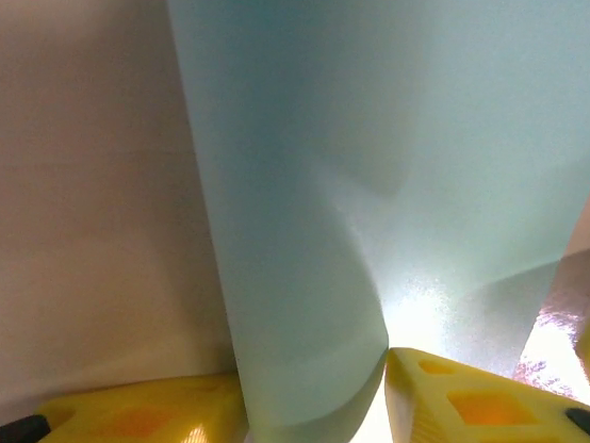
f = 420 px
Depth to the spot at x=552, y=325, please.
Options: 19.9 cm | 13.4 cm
13.4 cm

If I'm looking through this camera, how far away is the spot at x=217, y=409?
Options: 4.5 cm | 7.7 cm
7.7 cm

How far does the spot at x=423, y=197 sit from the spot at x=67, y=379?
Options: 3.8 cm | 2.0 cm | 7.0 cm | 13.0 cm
7.0 cm

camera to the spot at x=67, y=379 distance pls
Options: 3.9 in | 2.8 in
2.8 in

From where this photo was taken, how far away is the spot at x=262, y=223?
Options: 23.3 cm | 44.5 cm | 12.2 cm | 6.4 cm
6.4 cm

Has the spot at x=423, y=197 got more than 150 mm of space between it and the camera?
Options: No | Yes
No

